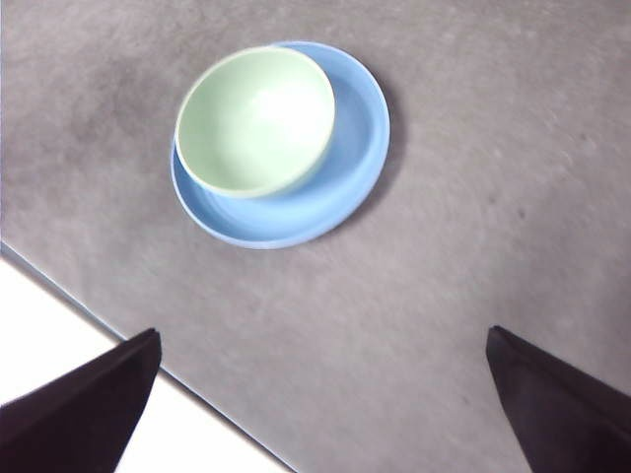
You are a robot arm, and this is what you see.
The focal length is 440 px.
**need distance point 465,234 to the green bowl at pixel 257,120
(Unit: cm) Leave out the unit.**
21.2

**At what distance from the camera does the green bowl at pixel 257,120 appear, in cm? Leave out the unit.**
41.2

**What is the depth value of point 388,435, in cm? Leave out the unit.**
32.2

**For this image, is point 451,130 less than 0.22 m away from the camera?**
No

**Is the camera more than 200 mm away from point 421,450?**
Yes

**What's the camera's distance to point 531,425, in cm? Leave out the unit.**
10.0

